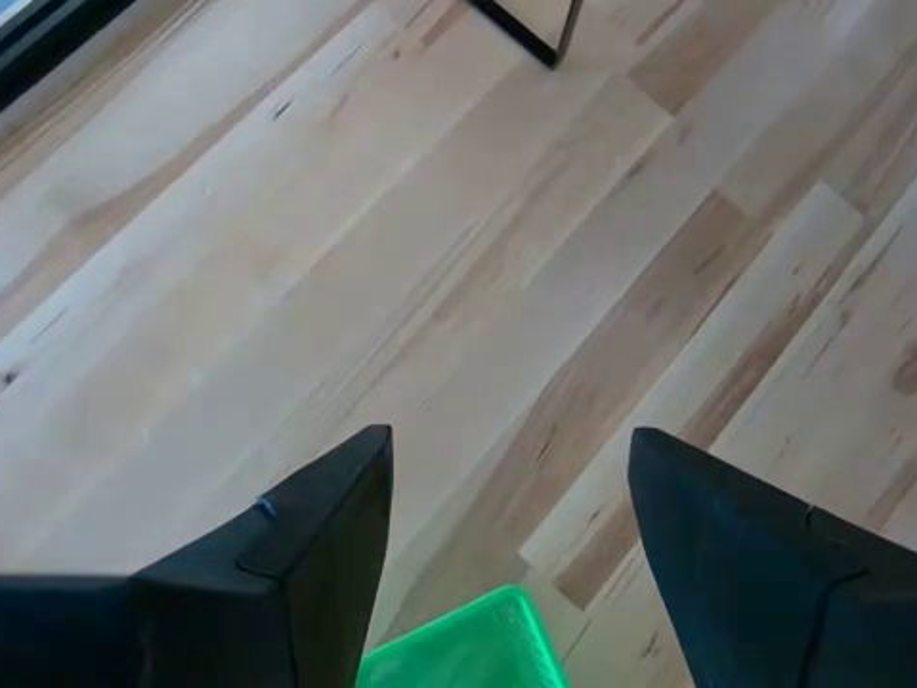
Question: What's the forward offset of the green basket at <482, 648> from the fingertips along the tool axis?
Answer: The green basket at <482, 648> is 139 mm ahead.

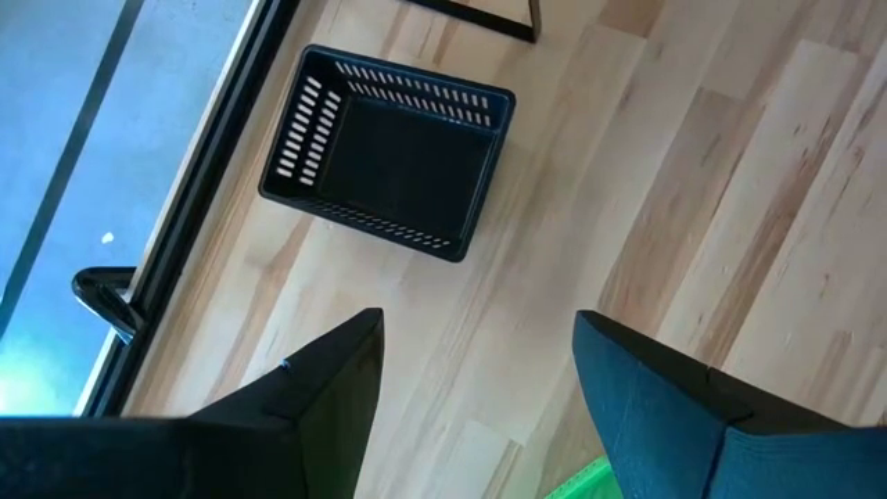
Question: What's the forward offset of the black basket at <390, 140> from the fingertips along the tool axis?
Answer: The black basket at <390, 140> is 267 mm ahead.

